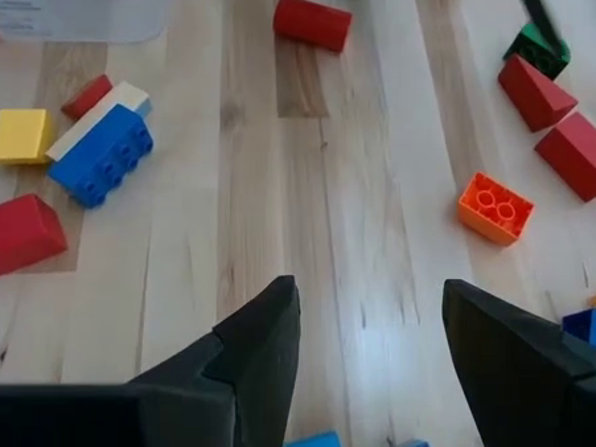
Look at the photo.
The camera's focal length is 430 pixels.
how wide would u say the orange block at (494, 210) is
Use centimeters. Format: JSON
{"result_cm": 4.8}

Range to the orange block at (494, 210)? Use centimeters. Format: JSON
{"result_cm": 30.1}

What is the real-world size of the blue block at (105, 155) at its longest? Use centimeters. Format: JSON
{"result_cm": 6.5}

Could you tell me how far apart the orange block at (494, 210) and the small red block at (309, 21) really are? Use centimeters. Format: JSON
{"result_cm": 20.8}

